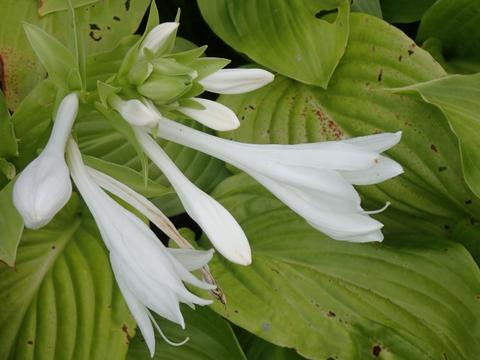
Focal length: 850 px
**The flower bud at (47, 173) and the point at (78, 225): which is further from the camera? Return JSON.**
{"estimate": "point at (78, 225)"}

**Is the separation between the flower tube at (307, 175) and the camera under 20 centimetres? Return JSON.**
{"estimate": false}

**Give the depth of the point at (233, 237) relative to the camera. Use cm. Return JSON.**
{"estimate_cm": 37.4}

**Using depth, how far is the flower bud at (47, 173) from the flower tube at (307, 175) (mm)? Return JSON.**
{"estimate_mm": 112}

